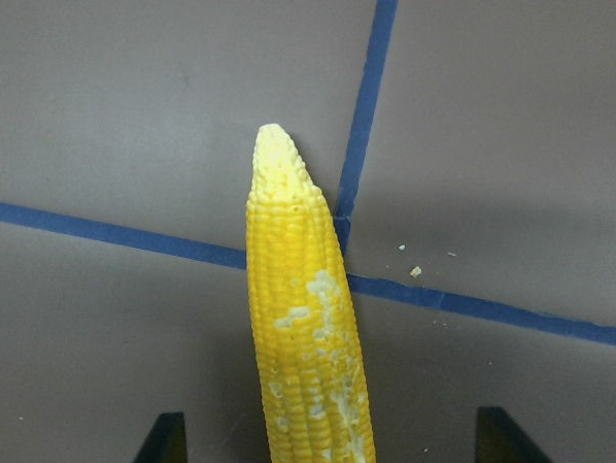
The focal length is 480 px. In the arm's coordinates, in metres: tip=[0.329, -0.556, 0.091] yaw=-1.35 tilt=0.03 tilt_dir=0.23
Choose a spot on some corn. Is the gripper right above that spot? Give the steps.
Corn: pixel (314, 399)
Spot straight below the gripper: (319, 374)
Offset right in the picture ≈ -0.002 m
Offset up in the picture ≈ -0.011 m
Picture right, in the arm's axes = (cos(yaw), sin(yaw)) = (cos(-1.35), sin(-1.35)) = (0.219, -0.976)
Picture up, in the arm's axes = (-sin(yaw), cos(yaw)) = (0.976, 0.219)
Move = offset right × picture right + offset up × picture up = -0.002 × (0.219, -0.976) + (-0.011) × (0.976, 0.219) = (-0.011, 0.000) m
Goal = tip + move = (0.329, -0.556) + (-0.011, 0.000) = (0.318, -0.556) m
Length of the move = √((-0.011)² + 0.000²) = 0.011 m
Lined up (within 0.02 m)? 0.011 < 0.02, so yes
